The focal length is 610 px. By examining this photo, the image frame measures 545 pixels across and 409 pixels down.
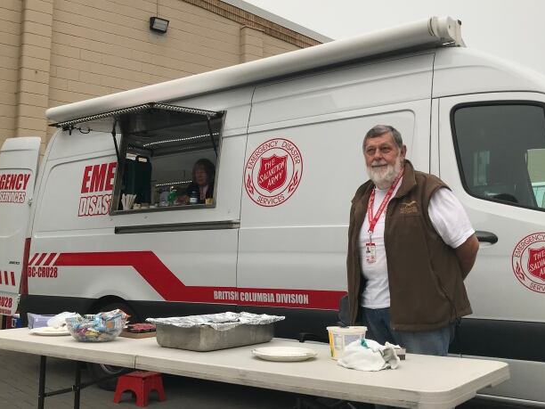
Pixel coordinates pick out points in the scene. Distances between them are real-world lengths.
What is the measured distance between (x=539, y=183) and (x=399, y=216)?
115 cm

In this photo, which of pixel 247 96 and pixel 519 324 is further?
pixel 247 96

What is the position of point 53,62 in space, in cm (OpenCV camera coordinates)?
(-344, -223, 961)

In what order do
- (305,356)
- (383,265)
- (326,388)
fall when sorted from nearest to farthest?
(326,388)
(305,356)
(383,265)

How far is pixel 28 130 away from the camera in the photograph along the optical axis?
916cm

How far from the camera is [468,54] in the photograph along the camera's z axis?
3.76m

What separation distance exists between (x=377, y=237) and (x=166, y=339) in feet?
3.56

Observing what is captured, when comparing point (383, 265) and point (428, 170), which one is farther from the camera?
point (428, 170)

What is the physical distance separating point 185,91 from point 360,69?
1.61m

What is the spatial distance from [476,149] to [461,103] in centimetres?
29

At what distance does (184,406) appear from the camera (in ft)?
16.4

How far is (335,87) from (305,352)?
2.31 metres

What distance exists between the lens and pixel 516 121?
361 cm

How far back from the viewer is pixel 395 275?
9.20ft

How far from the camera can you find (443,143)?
3.78 metres

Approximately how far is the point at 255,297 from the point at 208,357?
1.96 m

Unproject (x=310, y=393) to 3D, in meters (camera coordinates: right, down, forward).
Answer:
(0.13, 0.63, 2.04)

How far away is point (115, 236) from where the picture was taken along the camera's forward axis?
5.26m

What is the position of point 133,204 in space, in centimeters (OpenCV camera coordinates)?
(-121, 0, 531)

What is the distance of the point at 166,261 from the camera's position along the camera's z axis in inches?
193

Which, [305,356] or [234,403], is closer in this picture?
[305,356]

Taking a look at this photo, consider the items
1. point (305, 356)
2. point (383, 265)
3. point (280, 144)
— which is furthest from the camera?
point (280, 144)

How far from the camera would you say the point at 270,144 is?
448 cm
